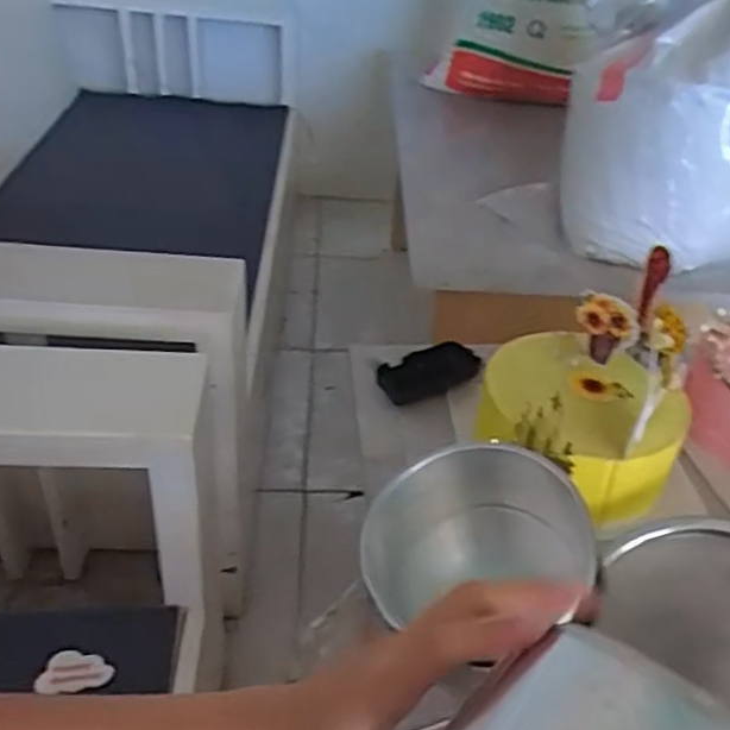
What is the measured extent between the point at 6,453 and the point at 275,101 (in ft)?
4.77

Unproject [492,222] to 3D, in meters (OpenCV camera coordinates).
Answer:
(0.192, -0.212, 1.142)

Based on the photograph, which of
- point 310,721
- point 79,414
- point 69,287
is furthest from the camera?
point 69,287

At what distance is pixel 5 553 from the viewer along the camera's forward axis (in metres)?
1.15

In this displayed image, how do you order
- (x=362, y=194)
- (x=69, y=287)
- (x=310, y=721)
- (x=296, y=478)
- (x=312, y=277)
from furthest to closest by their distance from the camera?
1. (x=362, y=194)
2. (x=312, y=277)
3. (x=296, y=478)
4. (x=69, y=287)
5. (x=310, y=721)

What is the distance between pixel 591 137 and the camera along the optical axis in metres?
1.04

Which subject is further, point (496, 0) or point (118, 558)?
point (496, 0)

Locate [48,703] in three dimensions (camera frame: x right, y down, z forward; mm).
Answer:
(-152, 163, 385)

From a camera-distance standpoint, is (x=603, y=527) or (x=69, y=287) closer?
(x=603, y=527)

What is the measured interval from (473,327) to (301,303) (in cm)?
74.8

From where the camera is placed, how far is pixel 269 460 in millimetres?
1387

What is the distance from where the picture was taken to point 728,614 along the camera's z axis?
60.2 cm

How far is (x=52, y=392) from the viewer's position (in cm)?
65.7

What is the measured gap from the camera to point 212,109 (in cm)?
194.9

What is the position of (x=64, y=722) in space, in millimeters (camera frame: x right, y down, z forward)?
(-140, 167, 372)

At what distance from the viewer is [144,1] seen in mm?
1738

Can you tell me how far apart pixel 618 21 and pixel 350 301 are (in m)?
0.86

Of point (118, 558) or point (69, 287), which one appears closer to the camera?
point (69, 287)

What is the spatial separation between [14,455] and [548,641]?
523 millimetres

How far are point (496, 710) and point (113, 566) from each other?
3.330 ft

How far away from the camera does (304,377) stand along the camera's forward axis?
1574 mm

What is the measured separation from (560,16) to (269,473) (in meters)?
0.97

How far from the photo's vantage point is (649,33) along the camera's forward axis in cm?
100.6
